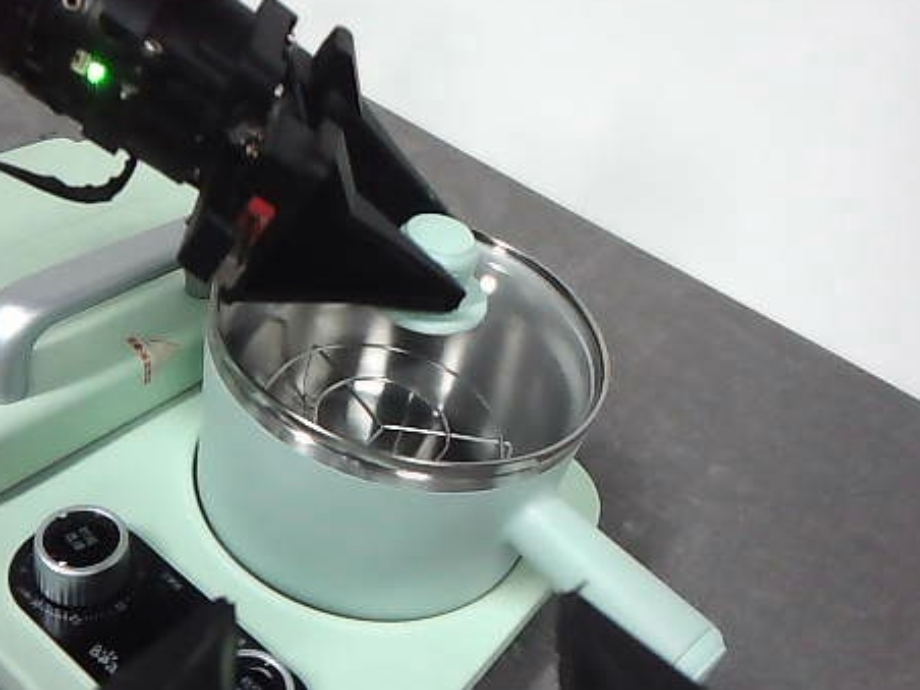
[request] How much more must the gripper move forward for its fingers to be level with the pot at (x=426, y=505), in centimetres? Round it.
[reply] 18 cm
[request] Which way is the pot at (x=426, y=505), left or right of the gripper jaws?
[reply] Right
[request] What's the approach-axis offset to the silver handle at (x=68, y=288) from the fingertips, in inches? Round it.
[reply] 10 in
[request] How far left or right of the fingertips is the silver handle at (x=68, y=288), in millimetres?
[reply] 127 mm to the left
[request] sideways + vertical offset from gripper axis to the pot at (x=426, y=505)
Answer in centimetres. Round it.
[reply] 1 cm to the right, then 8 cm down
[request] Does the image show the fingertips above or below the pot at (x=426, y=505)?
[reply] Below
